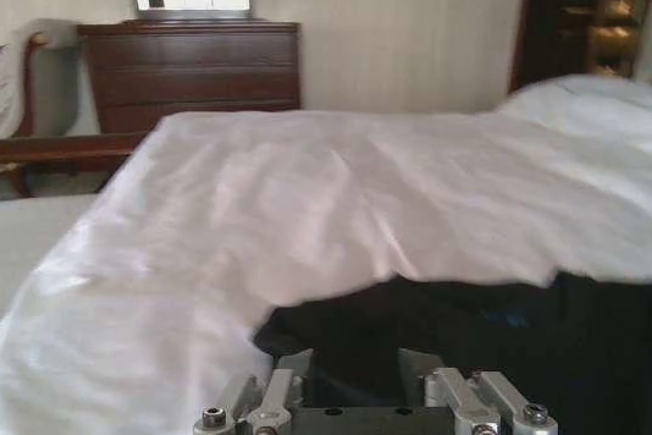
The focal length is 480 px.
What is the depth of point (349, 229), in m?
0.586
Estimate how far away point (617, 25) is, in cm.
213.3
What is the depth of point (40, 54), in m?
2.286
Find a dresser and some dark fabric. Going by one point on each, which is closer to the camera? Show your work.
Dresser: at (153, 69), depth ~ 260.0 cm
Dark fabric: at (619, 358), depth ~ 36.5 cm
Depths: 36.5 < 260.0
Closer: dark fabric
